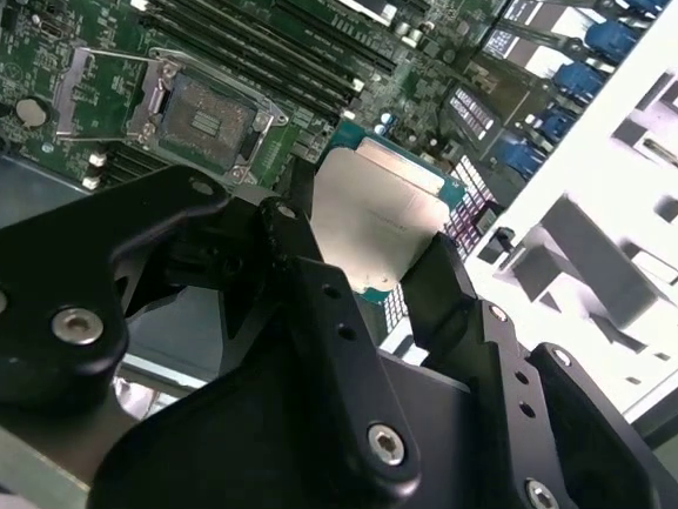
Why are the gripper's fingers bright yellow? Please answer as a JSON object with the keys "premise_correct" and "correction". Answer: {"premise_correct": false, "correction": "The gripper's fingers are black, not bright yellow."}
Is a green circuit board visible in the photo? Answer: Yes, a green circuit board is visible.
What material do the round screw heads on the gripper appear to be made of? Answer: Silvery metal
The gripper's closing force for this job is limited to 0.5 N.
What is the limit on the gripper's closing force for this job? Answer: 0.5 N
Estimate how far from the lens the point at <173, 421> is. I need it in m. Leave out the unit. Answer: 0.061
Work out how far the point at <363, 155> is from the camera's viewpoint. I need it in m. Leave out the unit. Answer: 0.134
In this picture, how far from the camera is the cpu at <375, 209>? I need it in m. Leave out the unit. Answer: 0.142
